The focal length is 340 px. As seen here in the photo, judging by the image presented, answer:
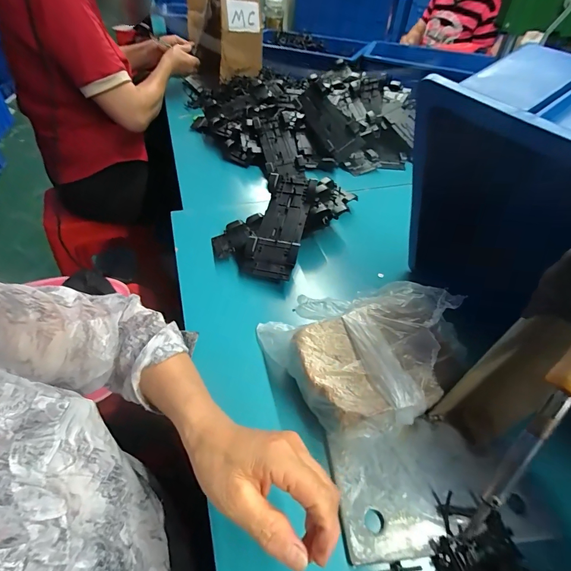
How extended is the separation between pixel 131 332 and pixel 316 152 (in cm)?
60.2

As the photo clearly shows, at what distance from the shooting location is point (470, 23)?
5.392 ft

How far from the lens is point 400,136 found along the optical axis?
0.825 m

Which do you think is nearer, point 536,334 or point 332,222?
point 536,334

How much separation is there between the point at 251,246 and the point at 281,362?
190 millimetres

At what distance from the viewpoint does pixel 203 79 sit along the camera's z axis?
1104 mm

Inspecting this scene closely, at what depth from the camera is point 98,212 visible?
102.5 centimetres

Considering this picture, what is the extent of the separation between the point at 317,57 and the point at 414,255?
95.5 cm

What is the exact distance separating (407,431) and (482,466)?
0.251 feet

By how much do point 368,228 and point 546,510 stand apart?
1.511ft

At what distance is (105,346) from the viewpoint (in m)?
0.335

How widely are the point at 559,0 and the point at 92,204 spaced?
1288 millimetres

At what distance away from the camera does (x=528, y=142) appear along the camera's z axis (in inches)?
9.43

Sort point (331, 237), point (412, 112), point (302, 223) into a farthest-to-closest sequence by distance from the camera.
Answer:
point (412, 112) > point (331, 237) > point (302, 223)

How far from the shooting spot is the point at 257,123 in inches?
29.41

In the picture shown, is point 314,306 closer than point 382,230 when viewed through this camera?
Yes

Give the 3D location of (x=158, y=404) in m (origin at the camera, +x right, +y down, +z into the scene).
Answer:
(-0.122, 0.114, 0.324)

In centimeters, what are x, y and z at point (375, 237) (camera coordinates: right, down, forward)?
(16.5, -8.8, 61.6)

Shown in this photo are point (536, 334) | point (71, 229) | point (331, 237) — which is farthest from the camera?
point (71, 229)

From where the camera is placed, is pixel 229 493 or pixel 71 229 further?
pixel 71 229

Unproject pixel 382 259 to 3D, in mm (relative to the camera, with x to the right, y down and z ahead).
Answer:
(165, -44, 568)

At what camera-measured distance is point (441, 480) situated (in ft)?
1.090

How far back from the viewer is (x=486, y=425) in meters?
0.342
